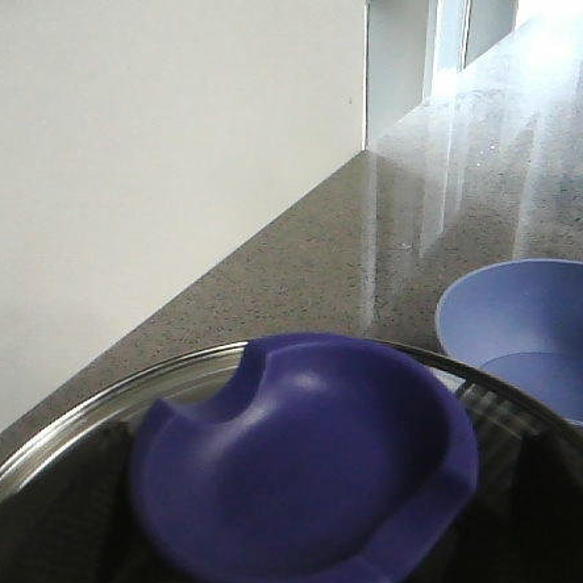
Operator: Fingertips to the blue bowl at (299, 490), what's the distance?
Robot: 8mm
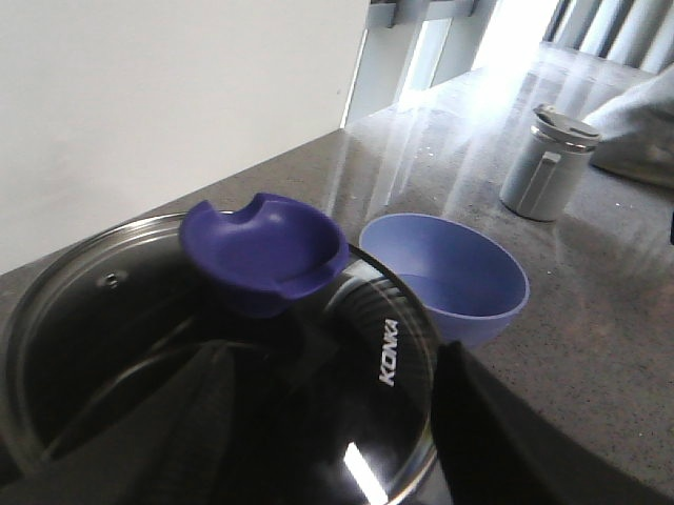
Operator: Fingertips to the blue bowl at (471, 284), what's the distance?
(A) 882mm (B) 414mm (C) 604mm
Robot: B
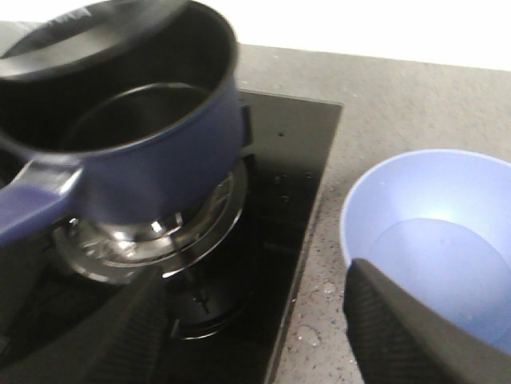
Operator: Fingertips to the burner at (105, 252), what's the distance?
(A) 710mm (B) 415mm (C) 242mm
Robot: C
